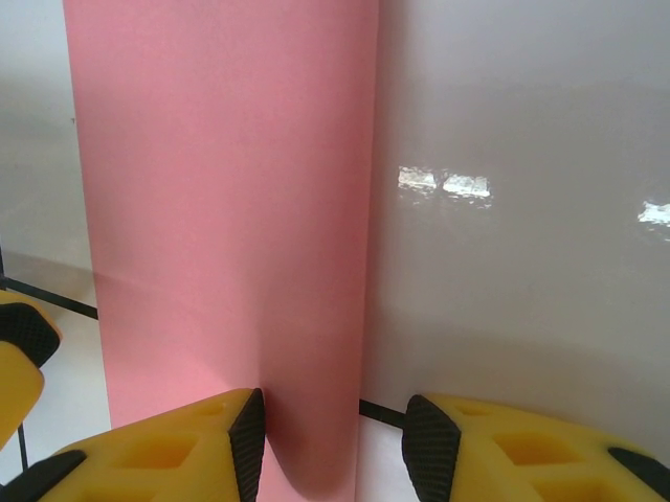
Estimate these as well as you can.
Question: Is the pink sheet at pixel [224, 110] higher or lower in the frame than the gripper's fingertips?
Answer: Higher

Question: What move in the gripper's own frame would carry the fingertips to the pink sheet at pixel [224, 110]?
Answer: 2.5 cm left, 6.1 cm up, 2.0 cm forward

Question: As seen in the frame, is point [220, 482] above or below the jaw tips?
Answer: Below

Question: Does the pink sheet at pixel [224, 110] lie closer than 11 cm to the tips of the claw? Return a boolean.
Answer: True

